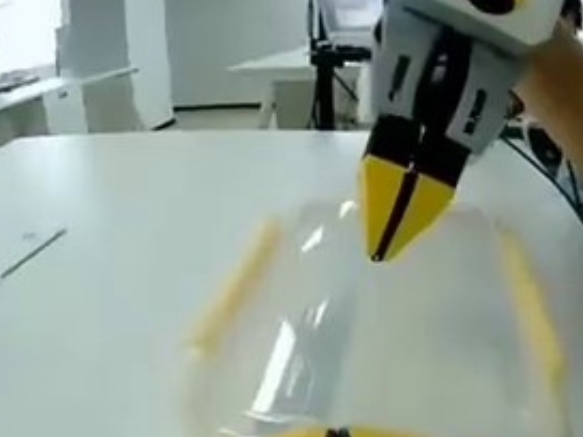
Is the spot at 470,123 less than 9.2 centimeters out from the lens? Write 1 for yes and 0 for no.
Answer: 0
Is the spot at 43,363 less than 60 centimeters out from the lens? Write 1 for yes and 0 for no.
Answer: 1
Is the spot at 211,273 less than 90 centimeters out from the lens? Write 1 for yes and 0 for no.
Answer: 1
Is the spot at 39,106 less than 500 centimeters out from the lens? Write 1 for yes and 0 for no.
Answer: 1
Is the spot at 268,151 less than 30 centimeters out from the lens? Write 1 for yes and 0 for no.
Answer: 0
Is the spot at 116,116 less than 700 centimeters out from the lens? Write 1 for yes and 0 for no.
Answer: 1
